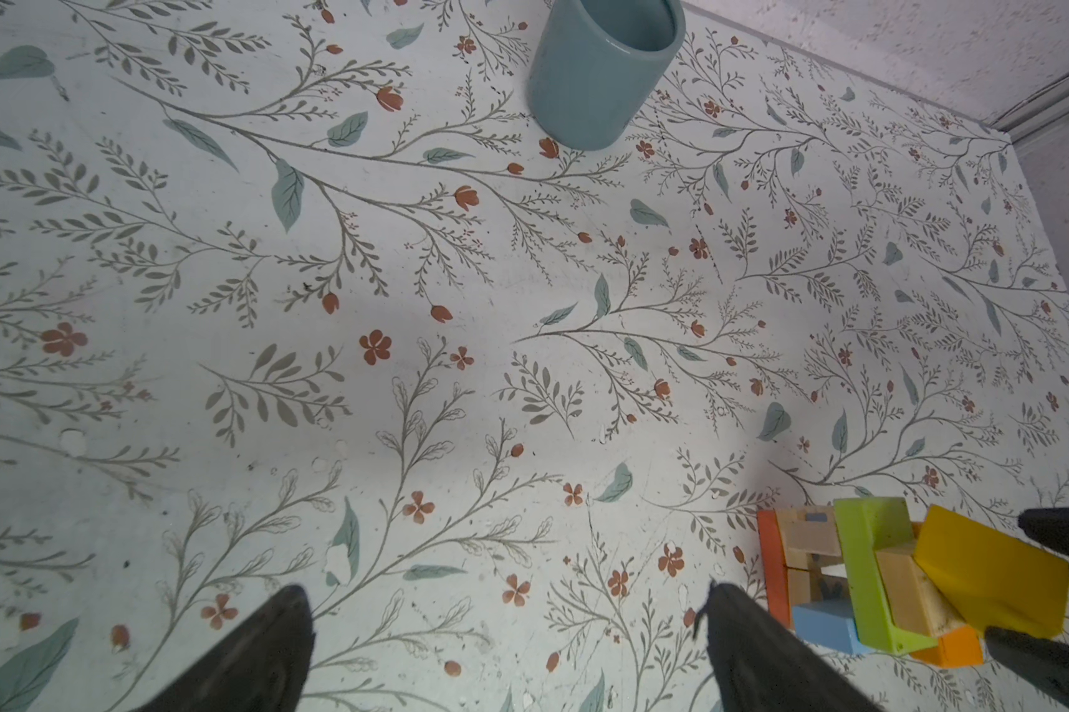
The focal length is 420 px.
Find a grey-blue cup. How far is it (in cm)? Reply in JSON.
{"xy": [609, 42], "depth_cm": 22.2}
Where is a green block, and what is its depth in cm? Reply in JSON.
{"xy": [871, 520], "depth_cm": 19.3}
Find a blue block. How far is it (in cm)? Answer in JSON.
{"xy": [825, 624], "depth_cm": 20.3}
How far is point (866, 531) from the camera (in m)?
0.19
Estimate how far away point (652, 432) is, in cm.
25.6
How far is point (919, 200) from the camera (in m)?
0.41
